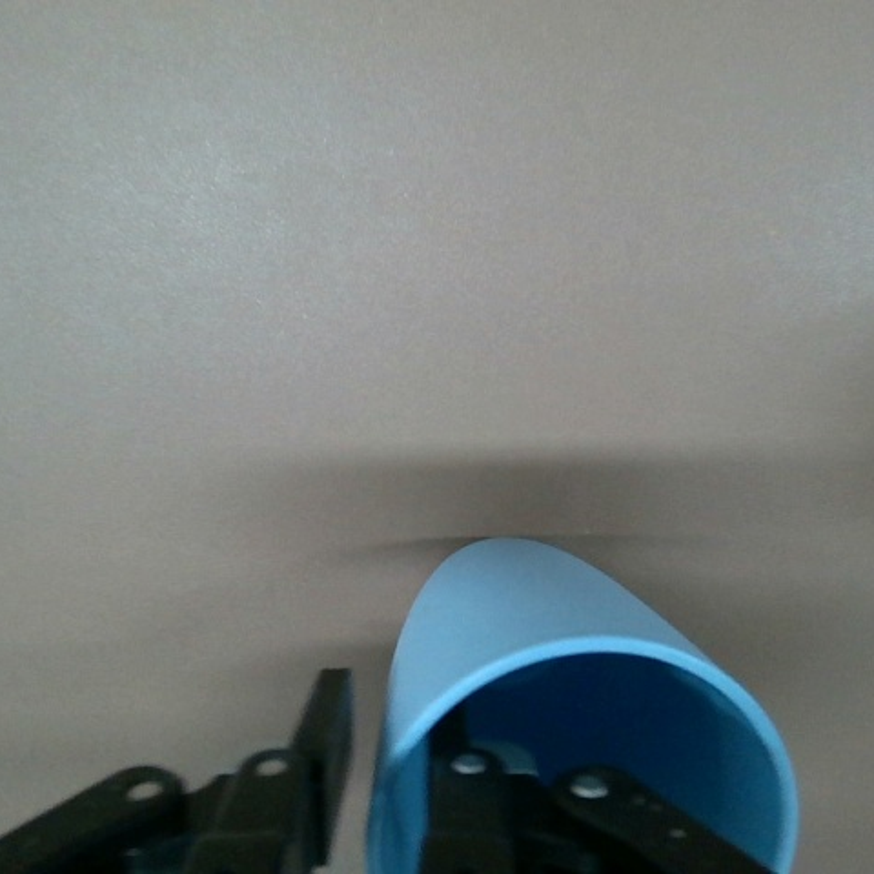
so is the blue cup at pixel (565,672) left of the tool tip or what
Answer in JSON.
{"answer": false}
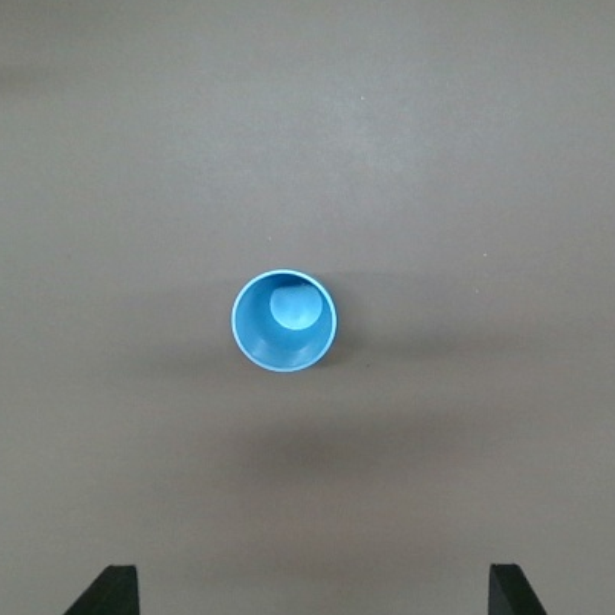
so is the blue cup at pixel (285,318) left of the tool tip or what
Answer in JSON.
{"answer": true}
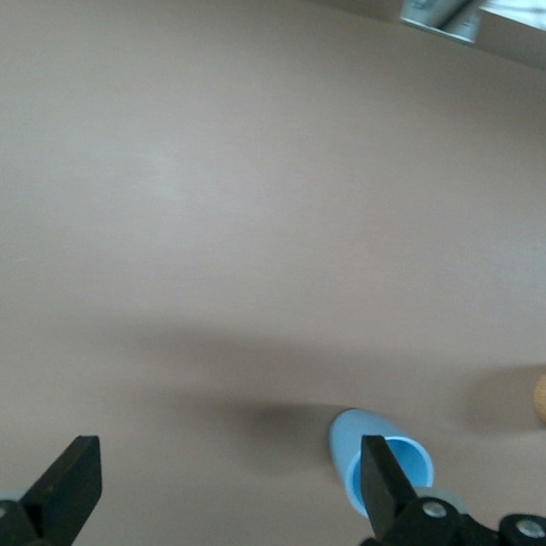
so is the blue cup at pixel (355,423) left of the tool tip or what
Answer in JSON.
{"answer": false}
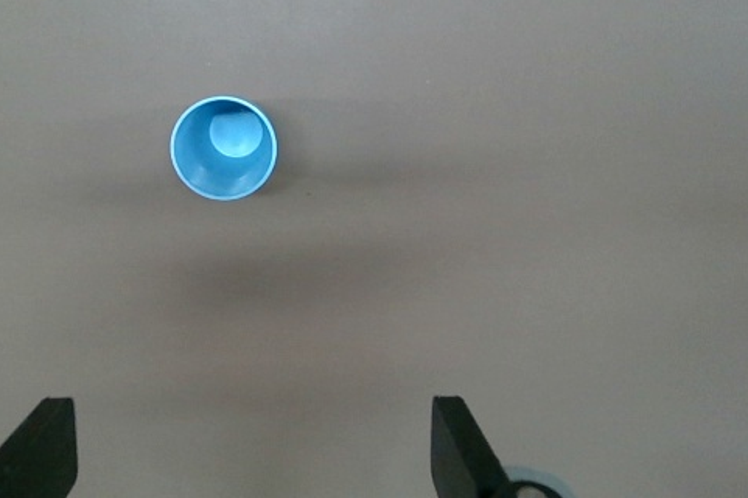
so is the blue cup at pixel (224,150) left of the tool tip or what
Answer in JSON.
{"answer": true}
